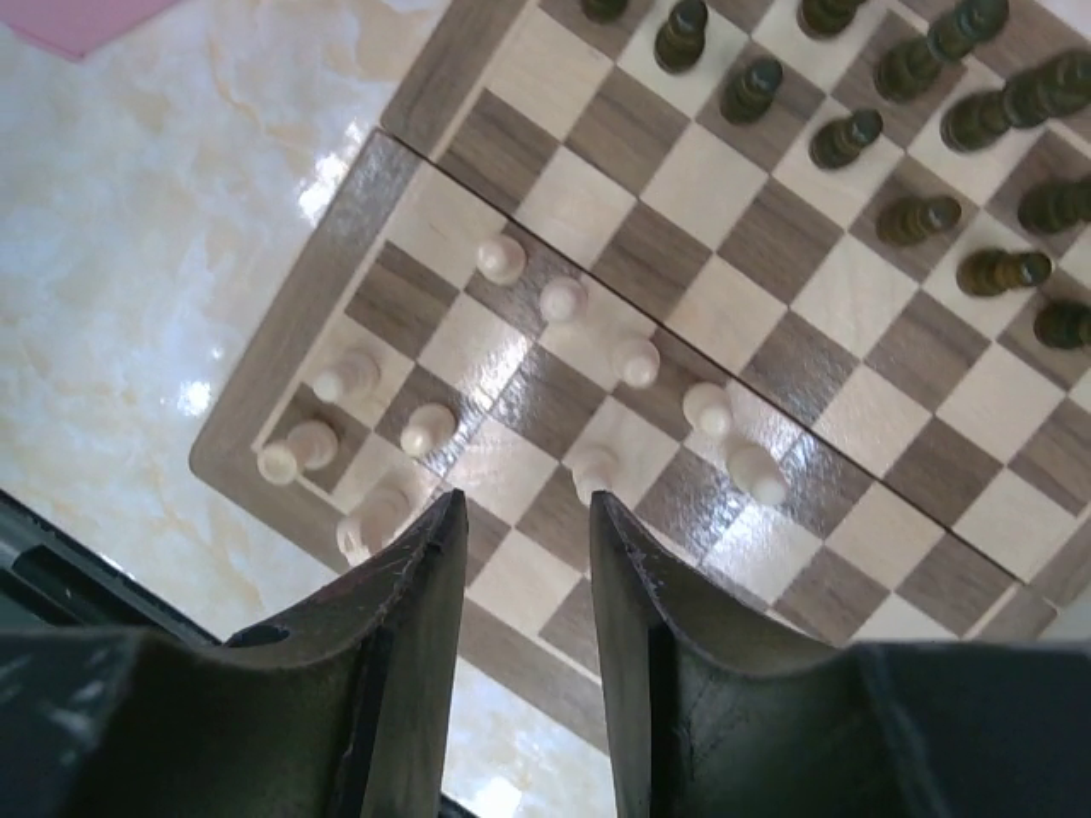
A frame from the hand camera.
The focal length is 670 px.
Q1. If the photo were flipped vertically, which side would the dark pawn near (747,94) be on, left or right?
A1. right

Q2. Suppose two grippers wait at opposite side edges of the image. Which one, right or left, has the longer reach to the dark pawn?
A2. left

